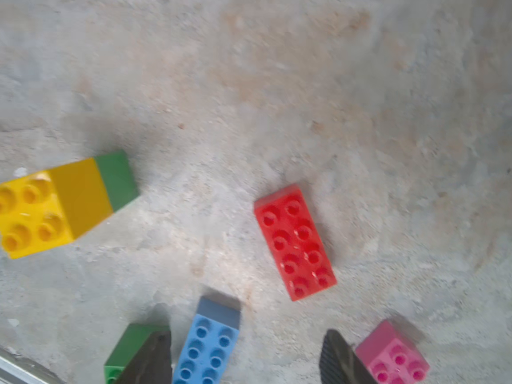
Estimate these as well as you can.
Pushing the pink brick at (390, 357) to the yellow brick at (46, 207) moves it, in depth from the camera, closer
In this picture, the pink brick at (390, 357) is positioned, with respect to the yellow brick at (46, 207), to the right.
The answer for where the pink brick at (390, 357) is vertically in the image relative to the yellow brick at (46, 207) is down.
